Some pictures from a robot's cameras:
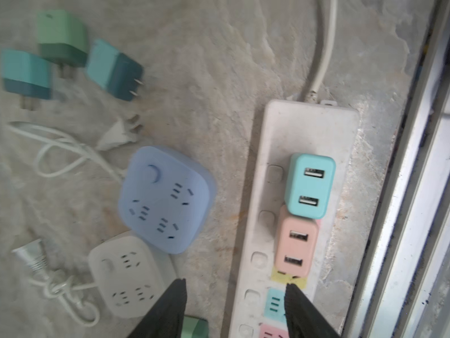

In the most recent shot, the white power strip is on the right.
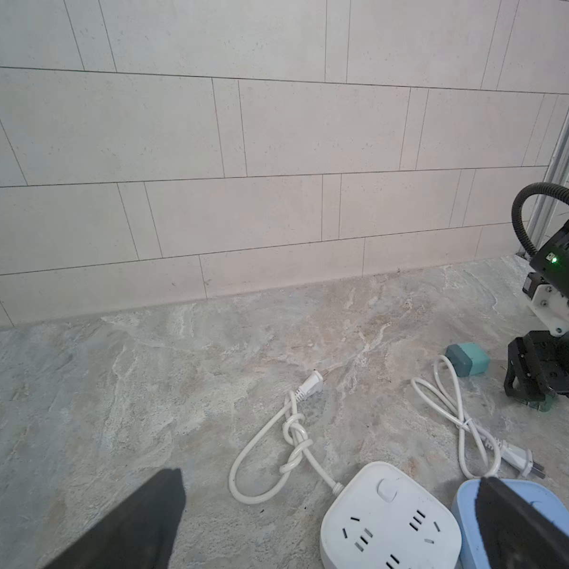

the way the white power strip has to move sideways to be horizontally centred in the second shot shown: left.
